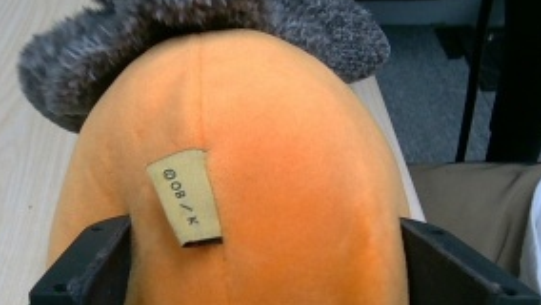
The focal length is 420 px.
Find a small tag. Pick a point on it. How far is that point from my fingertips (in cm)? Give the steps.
Where the fingertips would meet: at (260, 244), depth ≈ 11.4 cm
Small tag: at (189, 197), depth ≈ 7.9 cm
Forward = object depth − fingertip depth = 7.9 − 11.4 = -3.5 cm
Right of the fingertips ≈ -1.6 cm
Down from the fingertips ≈ -1.1 cm
Total distance = √(forward² + right² + down²) = √((-3.5)² + (-1.6)² + (-1.1)²) = 4.0 cm
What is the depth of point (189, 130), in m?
0.08
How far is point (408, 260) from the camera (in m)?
0.09
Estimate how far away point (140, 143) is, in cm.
8.8
